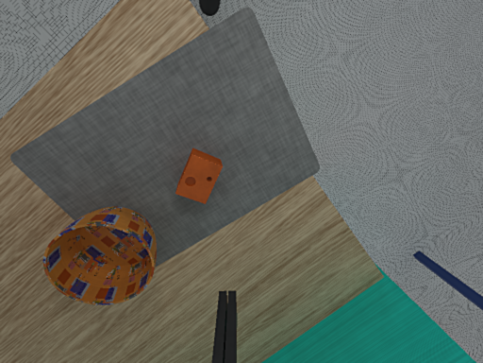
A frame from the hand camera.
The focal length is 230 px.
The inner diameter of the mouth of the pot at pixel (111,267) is 17.4 cm.
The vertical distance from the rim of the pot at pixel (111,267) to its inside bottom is 8.9 cm.
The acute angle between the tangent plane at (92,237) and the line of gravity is 90°.
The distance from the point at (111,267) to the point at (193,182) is 28.6 cm.
